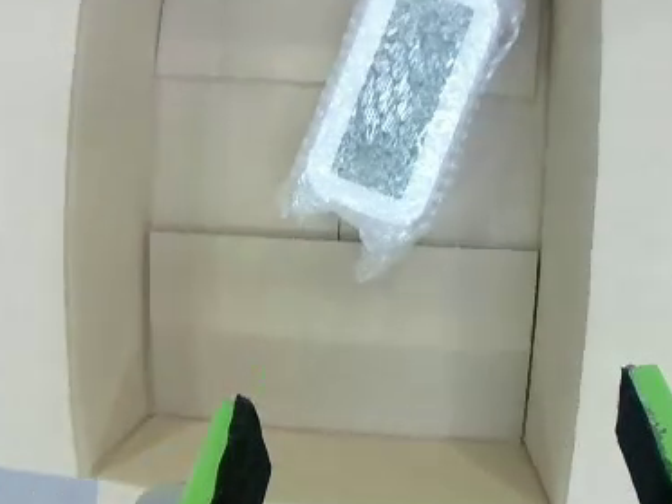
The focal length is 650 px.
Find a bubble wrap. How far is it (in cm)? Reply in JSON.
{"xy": [436, 20], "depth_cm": 33.6}
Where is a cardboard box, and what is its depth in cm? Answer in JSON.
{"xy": [118, 8], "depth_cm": 32.8}
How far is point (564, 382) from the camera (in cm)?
32.2
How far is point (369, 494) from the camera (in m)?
0.33
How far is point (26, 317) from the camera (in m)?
0.29
